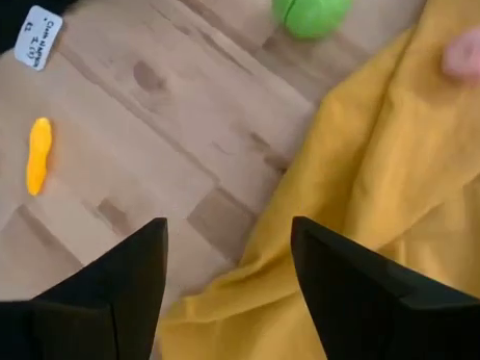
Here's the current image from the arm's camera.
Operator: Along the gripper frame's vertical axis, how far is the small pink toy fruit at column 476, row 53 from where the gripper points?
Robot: up 5.2 centimetres
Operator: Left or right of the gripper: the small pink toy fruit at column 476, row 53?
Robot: right
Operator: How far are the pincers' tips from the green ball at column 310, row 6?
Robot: approx. 17.9 centimetres
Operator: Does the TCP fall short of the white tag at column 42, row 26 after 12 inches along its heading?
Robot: no
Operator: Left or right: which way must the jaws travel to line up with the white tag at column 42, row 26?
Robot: left
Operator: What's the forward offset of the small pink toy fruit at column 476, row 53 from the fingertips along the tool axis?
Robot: approx. 11.5 centimetres
